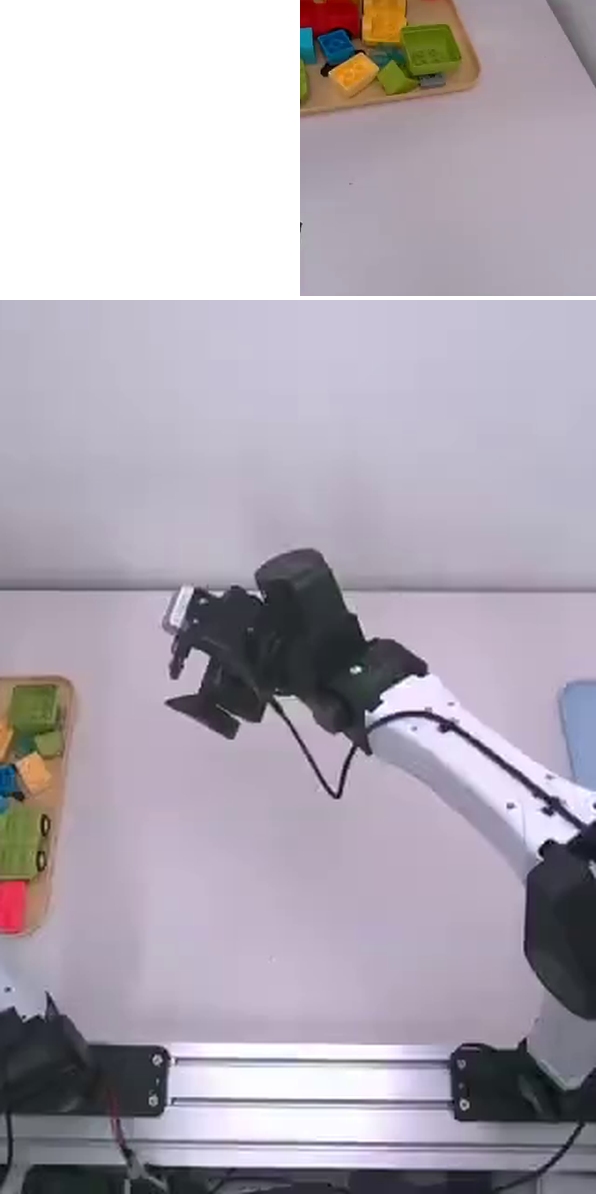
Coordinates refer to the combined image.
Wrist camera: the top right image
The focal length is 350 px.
Q: would 0.8 m of forward travel leave the gripper short of the tray at (473,67)
Format: JSON
A: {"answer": false}
Q: would 0.2 m of forward travel leave the gripper short of the green bin-shaped block at (430,49)
Format: JSON
A: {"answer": true}
Q: Which way should the end effector shift to line up with the green bin-shaped block at (430,49), left or right? Format: JSON
A: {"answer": "left"}
